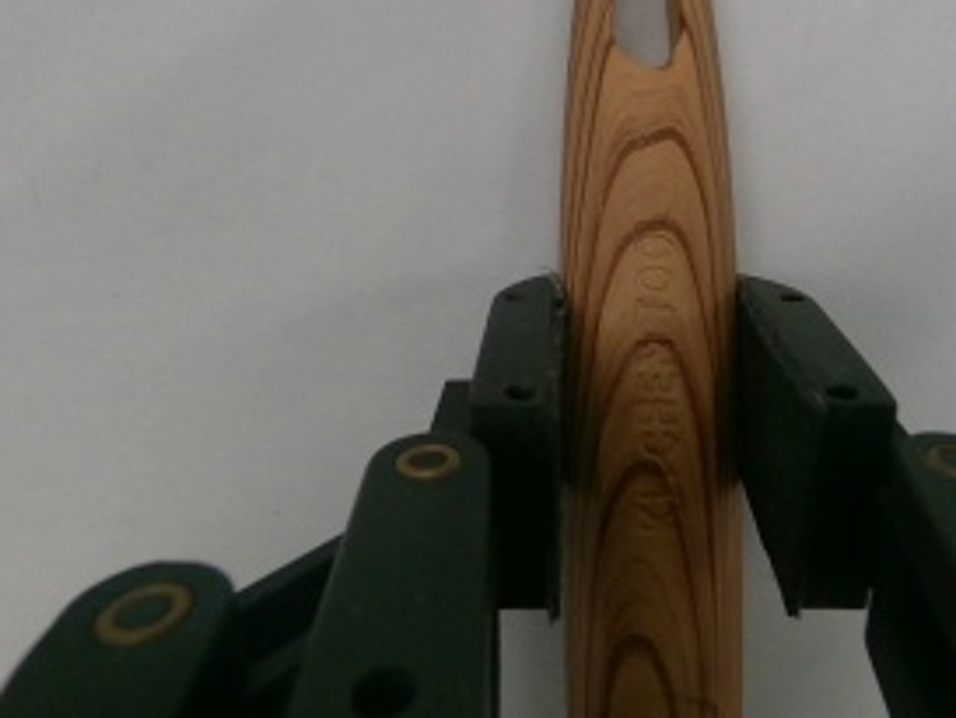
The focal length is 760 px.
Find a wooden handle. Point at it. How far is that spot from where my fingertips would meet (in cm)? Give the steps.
Where the fingertips would meet: at (632, 348), depth: about 11.4 cm
Wooden handle: at (649, 194), depth: about 8.7 cm
Forward = object depth - fingertip depth = 8.7 - 11.4 = -2.7 cm
Right of the fingertips: about 0.0 cm
Down from the fingertips: about -1.9 cm
Distance = sqrt(forward^2 + right^2 + down^2) = sqrt((-2.7)^2 + 0.0^2 + (-1.9)^2) = 3.3 cm
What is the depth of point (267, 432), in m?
0.108
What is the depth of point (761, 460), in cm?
8.3
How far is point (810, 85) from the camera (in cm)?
10.9
